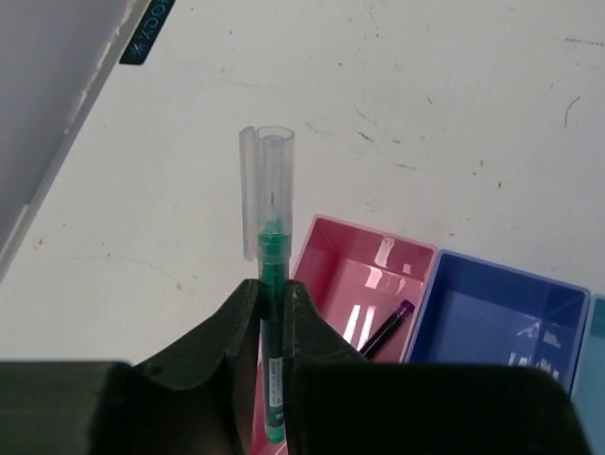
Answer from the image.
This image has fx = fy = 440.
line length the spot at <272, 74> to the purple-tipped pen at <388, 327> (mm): 257
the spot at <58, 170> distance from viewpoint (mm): 432
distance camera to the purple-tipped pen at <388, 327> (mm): 290
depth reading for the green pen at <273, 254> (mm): 128
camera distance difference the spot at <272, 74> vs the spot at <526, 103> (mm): 70
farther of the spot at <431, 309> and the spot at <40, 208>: spot at <40, 208>
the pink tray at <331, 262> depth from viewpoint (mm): 314
